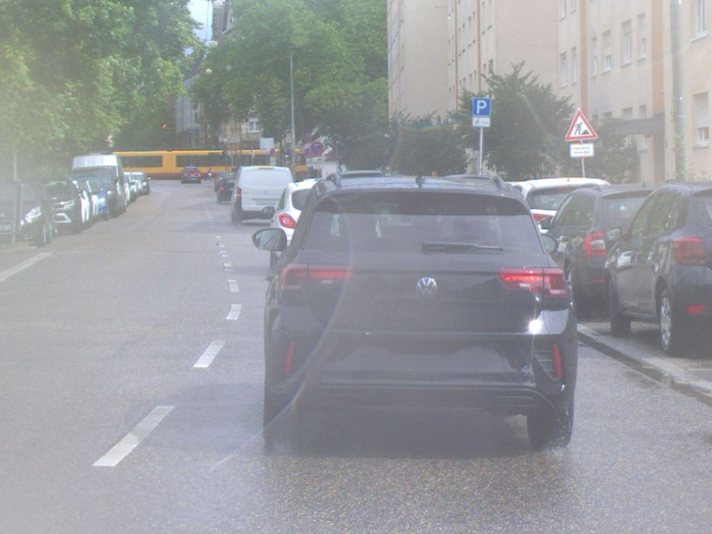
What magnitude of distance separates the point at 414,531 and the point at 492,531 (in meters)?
0.34

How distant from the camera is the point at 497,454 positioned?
12087mm

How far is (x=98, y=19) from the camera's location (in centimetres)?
5819

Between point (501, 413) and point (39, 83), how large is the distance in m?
65.8

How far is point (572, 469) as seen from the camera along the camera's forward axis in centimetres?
1173

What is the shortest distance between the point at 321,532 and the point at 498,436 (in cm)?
225

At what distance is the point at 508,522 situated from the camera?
978 cm

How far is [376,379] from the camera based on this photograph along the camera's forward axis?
37.9 ft

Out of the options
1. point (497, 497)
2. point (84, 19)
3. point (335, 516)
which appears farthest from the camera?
point (84, 19)

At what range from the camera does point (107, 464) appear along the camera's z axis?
1193 cm

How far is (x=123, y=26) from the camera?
5941cm

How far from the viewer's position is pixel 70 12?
59.2 metres

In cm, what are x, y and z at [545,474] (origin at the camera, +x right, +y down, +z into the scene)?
(100, 109, 1153)

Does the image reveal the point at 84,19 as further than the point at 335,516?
Yes

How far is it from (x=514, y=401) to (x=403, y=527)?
77.7 inches

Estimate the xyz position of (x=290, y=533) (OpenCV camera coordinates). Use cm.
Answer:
(-29, 116, 969)

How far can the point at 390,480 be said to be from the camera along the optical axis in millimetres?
11479

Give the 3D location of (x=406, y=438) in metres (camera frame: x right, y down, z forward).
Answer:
(0.27, 0.89, 11.53)

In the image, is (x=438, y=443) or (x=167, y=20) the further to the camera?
(x=167, y=20)

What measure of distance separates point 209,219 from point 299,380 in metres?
0.97

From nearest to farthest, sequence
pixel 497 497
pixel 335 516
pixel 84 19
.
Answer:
pixel 335 516 < pixel 497 497 < pixel 84 19

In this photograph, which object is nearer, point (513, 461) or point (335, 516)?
point (335, 516)

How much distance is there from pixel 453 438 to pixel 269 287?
1.24 metres
